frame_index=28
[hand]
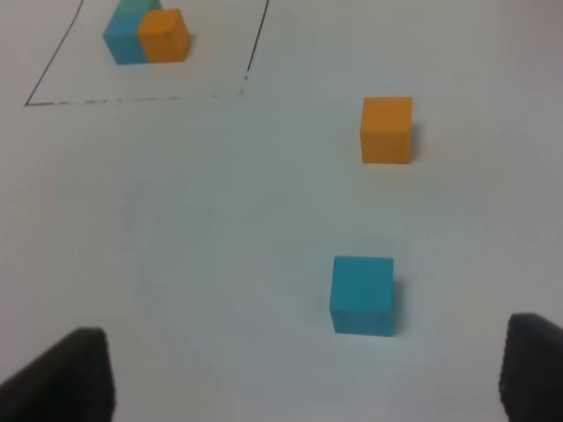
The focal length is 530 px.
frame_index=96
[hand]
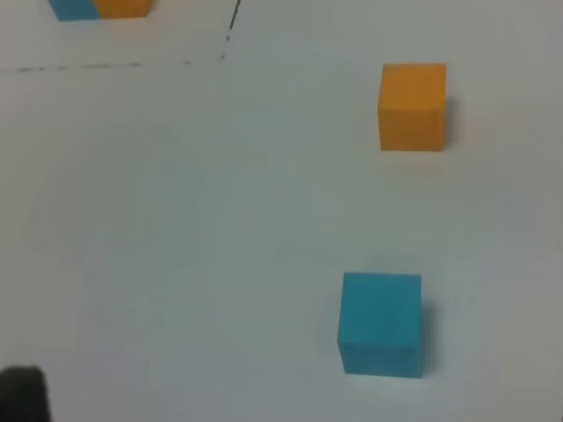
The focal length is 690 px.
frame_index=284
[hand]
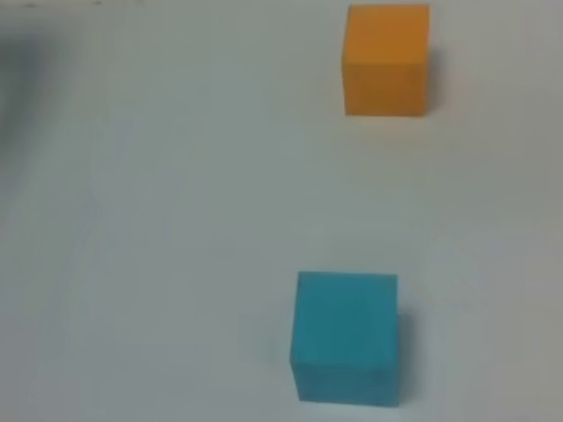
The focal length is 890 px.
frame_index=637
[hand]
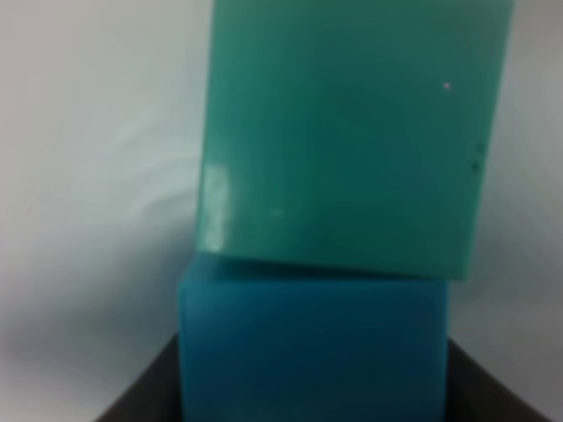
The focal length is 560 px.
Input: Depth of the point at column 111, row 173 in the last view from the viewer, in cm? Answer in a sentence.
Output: The point at column 111, row 173 in the last view is at a depth of 11.8 cm.
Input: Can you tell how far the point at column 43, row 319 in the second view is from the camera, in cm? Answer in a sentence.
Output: The distance from the camera to the point at column 43, row 319 in the second view is 43.7 cm.
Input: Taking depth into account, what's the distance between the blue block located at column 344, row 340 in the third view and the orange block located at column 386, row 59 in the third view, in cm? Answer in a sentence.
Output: The distance from the blue block located at column 344, row 340 in the third view to the orange block located at column 386, row 59 in the third view is 15.1 cm.
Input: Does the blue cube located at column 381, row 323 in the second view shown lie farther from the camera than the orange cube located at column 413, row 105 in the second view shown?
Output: no
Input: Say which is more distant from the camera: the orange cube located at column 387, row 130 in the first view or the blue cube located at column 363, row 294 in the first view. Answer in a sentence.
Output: Between the orange cube located at column 387, row 130 in the first view and the blue cube located at column 363, row 294 in the first view, the more distant from the lens is the orange cube.
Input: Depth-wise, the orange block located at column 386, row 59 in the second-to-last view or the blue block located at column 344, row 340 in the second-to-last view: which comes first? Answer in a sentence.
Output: In the comparison between the orange block located at column 386, row 59 in the second-to-last view and the blue block located at column 344, row 340 in the second-to-last view, the closer to the camera is the blue block.
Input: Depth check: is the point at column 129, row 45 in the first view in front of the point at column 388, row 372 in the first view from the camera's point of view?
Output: no
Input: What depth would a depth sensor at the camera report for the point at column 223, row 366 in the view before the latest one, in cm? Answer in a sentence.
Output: The point at column 223, row 366 in the view before the latest one is at a depth of 39.7 cm.
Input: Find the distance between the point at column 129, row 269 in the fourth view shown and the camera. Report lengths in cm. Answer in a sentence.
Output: From the lens, the point at column 129, row 269 in the fourth view shown is about 12.3 cm away.
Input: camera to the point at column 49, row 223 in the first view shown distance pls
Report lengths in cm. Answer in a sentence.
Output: Looking through the camera, the point at column 49, row 223 in the first view shown is about 49.9 cm away.
